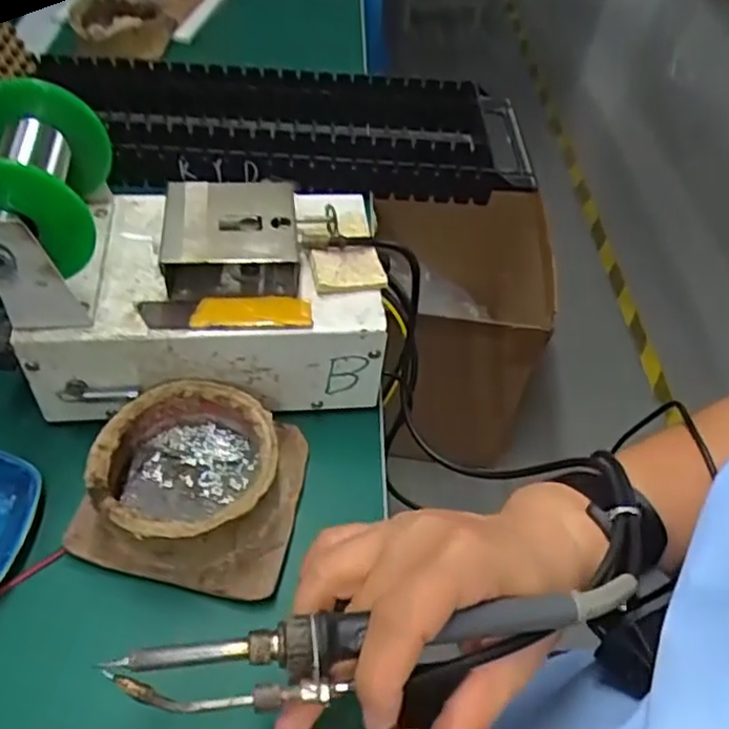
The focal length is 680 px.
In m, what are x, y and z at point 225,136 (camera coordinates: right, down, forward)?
(-0.106, -0.174, 0.517)

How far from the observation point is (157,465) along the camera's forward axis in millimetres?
349

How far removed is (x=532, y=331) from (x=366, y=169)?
1.866 ft

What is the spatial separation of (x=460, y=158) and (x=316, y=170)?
0.379 feet

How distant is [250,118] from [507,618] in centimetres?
45.9

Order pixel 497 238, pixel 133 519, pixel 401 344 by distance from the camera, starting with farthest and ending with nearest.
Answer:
pixel 497 238
pixel 401 344
pixel 133 519

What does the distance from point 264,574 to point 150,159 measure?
323 millimetres

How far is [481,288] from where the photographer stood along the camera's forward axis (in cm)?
161.1

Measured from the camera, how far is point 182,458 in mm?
352

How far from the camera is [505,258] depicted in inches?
59.17

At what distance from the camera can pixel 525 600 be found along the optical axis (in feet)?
0.89

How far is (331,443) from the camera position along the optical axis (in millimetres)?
395

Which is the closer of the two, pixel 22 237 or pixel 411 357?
pixel 22 237

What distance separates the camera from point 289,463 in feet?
1.16

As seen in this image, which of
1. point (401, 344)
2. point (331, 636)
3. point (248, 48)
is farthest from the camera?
point (248, 48)

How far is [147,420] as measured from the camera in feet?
1.14

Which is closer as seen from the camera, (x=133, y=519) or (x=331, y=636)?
(x=331, y=636)

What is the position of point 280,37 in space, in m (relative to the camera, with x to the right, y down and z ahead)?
(-0.112, -0.439, 0.912)

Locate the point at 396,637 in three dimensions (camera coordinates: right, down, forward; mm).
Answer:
(11, 96, 240)

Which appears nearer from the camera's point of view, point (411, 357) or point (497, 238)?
point (411, 357)

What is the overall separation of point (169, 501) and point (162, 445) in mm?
32

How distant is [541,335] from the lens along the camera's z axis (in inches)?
39.26

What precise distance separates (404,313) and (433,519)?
0.20m
